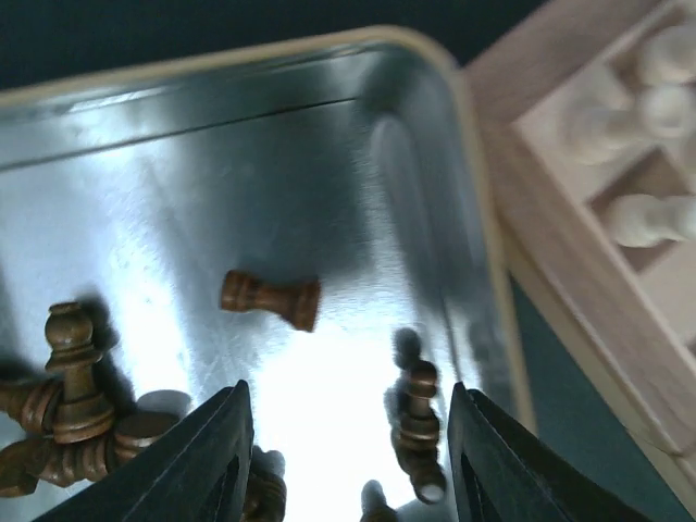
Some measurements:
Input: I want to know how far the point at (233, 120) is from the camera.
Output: Roughly 0.141 m.
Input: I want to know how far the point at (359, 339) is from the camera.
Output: Roughly 0.151 m.
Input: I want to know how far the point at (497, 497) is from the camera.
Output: Roughly 0.066 m.
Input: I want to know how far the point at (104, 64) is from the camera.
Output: Roughly 0.141 m.
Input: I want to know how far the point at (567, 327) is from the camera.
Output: Roughly 0.145 m.
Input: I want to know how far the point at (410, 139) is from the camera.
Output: Roughly 0.145 m.
